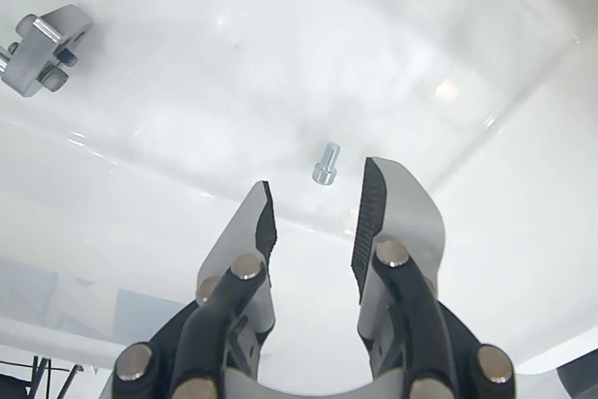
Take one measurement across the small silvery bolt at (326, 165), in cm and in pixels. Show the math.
Real size ≈ 2.5 cm
Opposite edges: (320, 184), (335, 143)
Apparent size = sqrt((335 - 320)^2 + (184 - 143)^2) = 44 px
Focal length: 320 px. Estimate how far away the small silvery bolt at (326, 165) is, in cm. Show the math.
Distance from the camera = focal length * real size / apparent size = 320 * 2.5 / 44 = 18.2 cm
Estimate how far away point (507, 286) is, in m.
0.29
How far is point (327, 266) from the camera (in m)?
0.25
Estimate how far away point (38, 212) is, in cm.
19.9
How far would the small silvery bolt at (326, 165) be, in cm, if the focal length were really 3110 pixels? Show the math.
Distance from the camera = focal length * real size / apparent size = 3110 * 2.5 / 44 = 176.7 cm
